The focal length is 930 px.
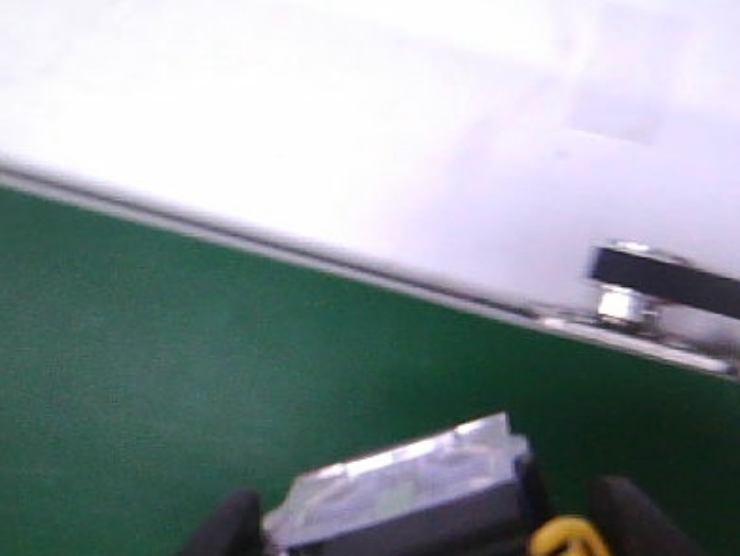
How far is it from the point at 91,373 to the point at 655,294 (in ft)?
0.481

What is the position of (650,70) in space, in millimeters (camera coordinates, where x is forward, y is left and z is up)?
(291, -88, 65)

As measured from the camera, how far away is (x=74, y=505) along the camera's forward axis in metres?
0.235

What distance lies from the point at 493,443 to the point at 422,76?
0.200 m

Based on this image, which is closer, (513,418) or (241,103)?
(513,418)

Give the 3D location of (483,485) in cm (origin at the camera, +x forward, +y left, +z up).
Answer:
(10.2, -1.3, -2.3)

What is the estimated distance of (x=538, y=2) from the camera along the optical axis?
0.293 meters

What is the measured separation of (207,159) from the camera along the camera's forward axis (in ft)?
0.984

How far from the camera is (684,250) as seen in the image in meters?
0.290

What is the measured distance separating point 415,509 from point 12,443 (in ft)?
0.539

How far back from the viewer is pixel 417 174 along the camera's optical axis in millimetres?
296

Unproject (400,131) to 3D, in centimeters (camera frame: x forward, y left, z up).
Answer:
(29.6, -1.0, 4.6)

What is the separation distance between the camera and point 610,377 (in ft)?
0.734

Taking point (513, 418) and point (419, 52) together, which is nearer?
point (513, 418)

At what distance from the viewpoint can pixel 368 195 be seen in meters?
0.297

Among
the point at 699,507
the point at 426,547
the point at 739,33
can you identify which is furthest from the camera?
the point at 739,33

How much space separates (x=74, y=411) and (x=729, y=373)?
0.528ft

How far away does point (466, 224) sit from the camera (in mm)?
295

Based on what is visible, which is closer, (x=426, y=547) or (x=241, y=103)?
(x=426, y=547)

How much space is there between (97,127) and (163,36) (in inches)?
1.39

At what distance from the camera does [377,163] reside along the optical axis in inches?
11.69

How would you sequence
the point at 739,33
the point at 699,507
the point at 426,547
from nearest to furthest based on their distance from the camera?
the point at 426,547
the point at 699,507
the point at 739,33
